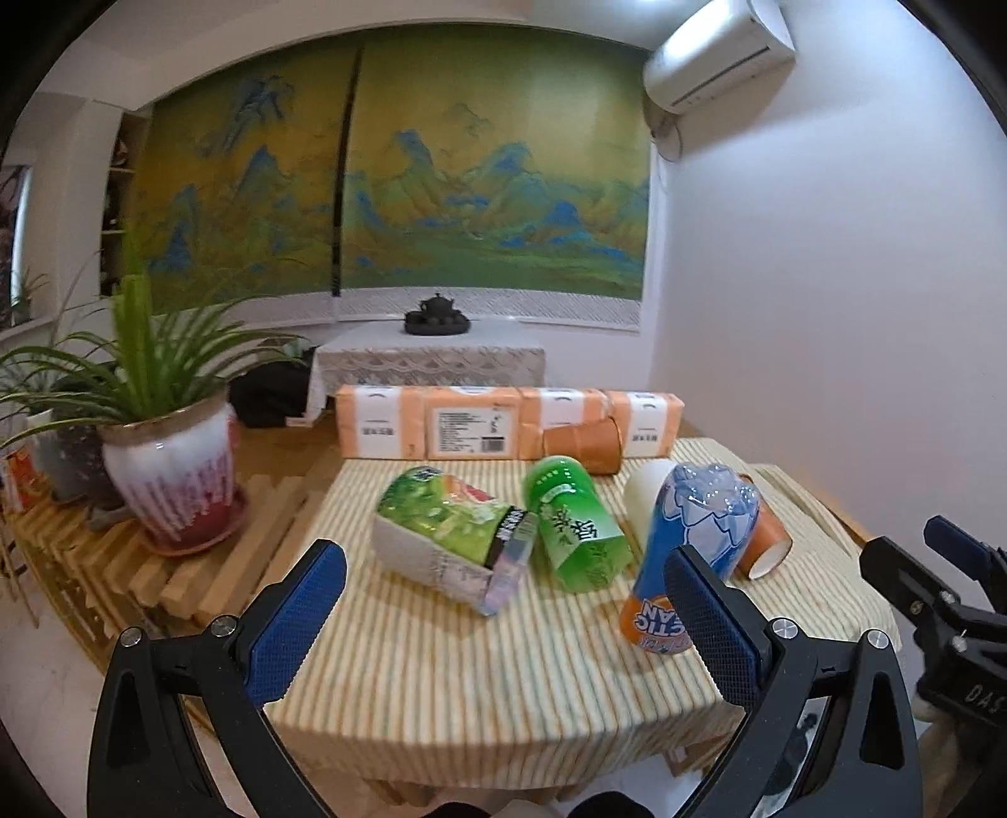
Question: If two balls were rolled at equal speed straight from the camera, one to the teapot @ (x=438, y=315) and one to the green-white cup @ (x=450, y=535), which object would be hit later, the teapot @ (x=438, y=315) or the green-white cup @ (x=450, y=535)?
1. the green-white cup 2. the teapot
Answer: 2.

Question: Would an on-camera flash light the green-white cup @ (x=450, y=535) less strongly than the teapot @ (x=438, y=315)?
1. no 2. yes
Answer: 1.

